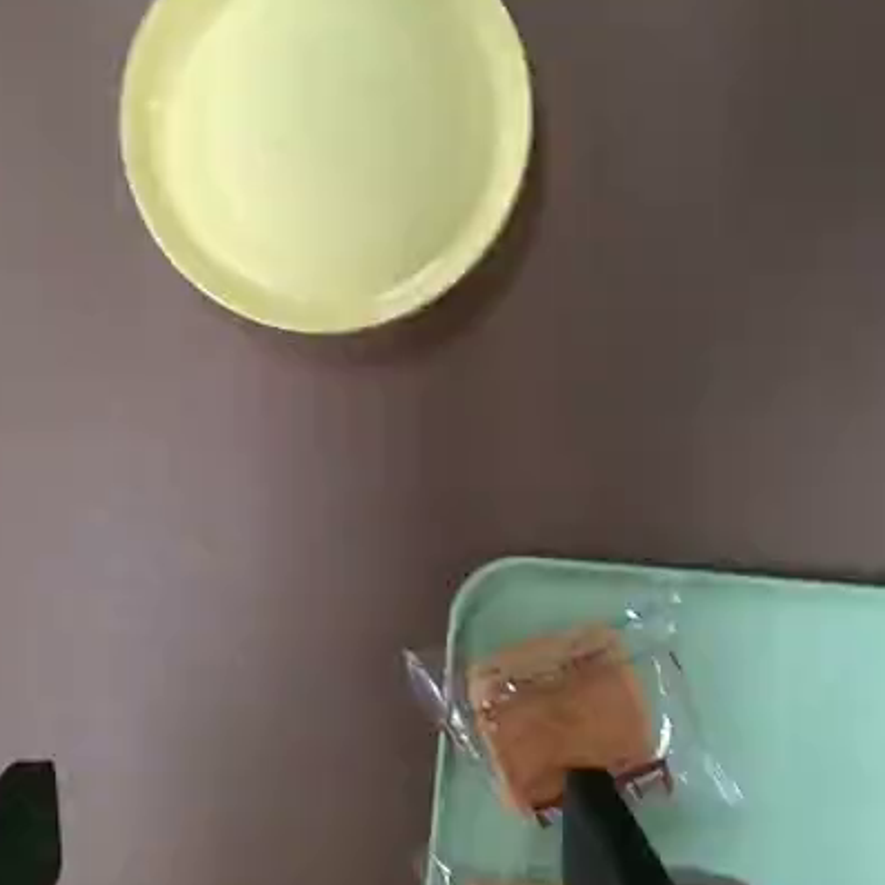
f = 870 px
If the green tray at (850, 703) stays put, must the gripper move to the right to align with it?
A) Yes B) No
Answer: A)
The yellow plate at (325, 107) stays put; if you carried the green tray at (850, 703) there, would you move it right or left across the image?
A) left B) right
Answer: A)
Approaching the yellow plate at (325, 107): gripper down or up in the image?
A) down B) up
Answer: B)
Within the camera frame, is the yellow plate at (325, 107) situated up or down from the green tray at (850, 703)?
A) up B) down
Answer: A)
